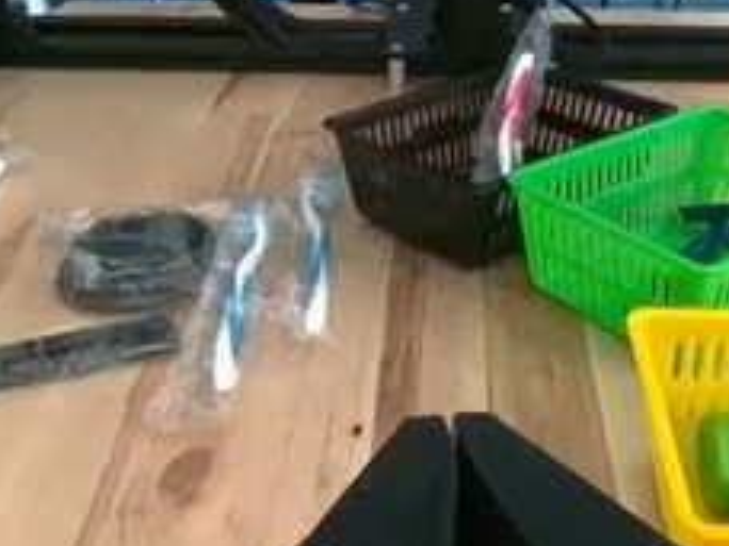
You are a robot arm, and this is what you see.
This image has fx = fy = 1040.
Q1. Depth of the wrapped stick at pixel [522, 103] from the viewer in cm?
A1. 57.3cm

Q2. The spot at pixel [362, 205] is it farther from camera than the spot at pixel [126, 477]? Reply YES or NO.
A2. YES

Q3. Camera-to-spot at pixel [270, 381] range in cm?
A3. 42.7cm

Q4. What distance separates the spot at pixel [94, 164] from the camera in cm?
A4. 62.6cm

